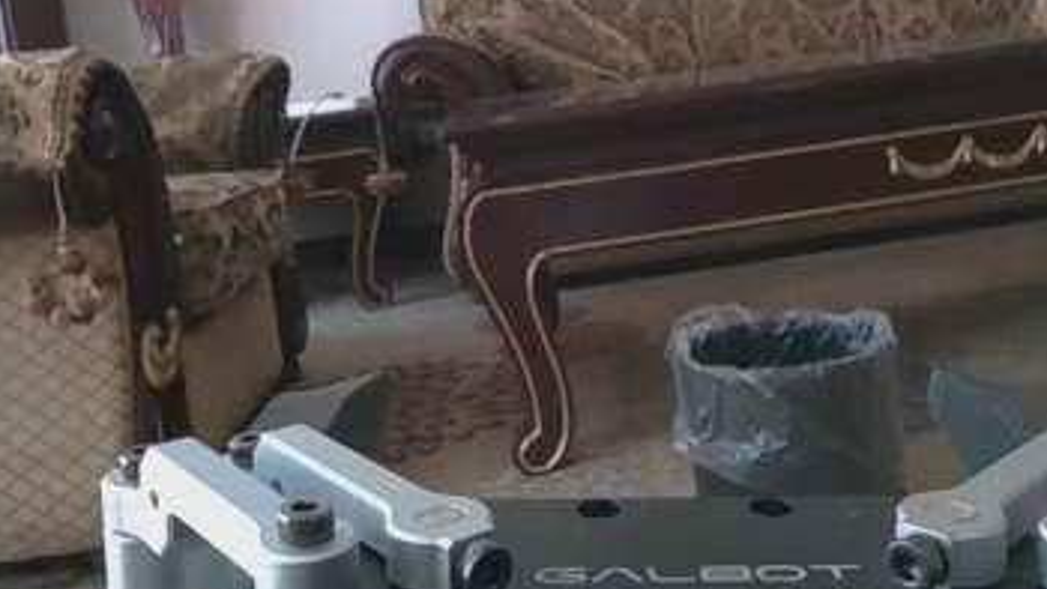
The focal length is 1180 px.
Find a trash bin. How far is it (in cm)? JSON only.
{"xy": [788, 393], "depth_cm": 110.9}
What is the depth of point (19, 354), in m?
1.430
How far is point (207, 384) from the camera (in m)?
1.736
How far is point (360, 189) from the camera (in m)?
2.891
